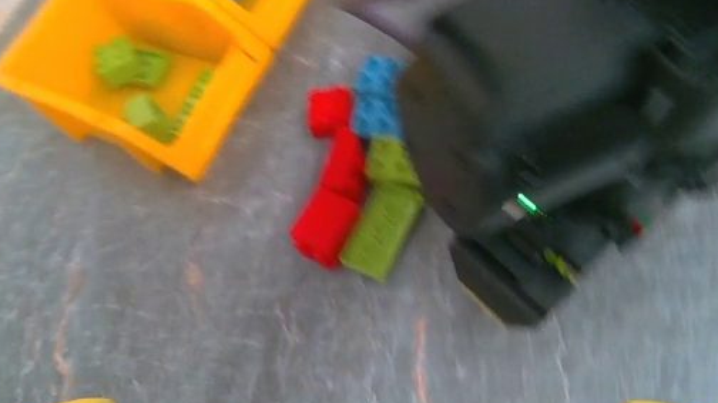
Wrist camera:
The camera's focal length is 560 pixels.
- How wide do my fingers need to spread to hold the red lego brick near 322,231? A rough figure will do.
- To grasp the red lego brick near 322,231, the gripper must open about 3 centimetres.
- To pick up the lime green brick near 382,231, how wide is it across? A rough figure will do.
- The lime green brick near 382,231 has a width of 3 centimetres.
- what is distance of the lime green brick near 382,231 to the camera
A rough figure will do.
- Relative to the camera, the lime green brick near 382,231 sits at a depth of 37 centimetres.
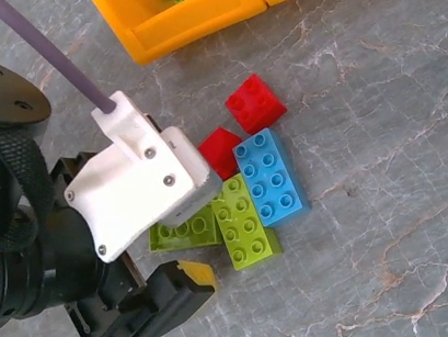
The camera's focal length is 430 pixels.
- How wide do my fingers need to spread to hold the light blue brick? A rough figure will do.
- To grasp the light blue brick, the gripper must open about 3 centimetres.
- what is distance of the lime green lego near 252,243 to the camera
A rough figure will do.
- Relative to the camera, the lime green lego near 252,243 sits at a depth of 30 centimetres.
